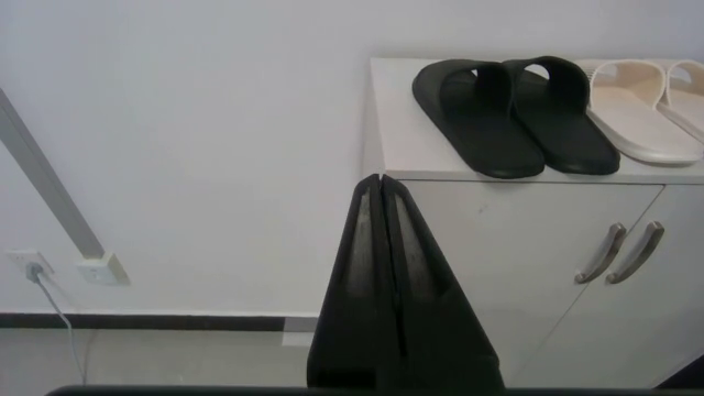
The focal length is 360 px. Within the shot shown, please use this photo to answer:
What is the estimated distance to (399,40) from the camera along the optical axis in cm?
46.2

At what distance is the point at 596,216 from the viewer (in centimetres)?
31.0

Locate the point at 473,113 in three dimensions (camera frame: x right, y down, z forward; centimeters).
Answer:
(11.0, -7.8, 31.6)

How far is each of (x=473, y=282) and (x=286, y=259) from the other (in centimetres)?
42.8

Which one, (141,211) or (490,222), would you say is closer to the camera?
(490,222)

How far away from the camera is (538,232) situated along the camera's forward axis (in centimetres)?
31.8

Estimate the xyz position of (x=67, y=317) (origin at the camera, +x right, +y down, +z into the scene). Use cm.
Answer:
(-64.2, 26.3, 81.3)

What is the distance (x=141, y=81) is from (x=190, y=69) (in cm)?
7.3

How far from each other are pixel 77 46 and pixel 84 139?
140 mm

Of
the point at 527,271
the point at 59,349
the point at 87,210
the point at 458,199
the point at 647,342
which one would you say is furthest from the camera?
the point at 59,349

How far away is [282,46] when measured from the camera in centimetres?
46.0

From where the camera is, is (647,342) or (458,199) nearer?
(458,199)

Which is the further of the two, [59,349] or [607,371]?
[59,349]

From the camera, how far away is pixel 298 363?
814 millimetres

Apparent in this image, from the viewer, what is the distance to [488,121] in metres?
0.308

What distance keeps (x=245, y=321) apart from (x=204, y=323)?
0.097 m

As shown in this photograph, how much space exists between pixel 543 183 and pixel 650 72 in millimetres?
193

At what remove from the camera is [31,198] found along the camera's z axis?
0.599 metres

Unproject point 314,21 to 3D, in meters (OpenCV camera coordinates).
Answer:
(-0.043, -0.225, 0.444)

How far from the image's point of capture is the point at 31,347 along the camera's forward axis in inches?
31.98

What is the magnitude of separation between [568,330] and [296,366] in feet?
1.920

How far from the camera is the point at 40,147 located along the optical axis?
0.542 m

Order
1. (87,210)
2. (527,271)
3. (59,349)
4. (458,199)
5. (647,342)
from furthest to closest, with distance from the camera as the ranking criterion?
(59,349)
(87,210)
(647,342)
(527,271)
(458,199)
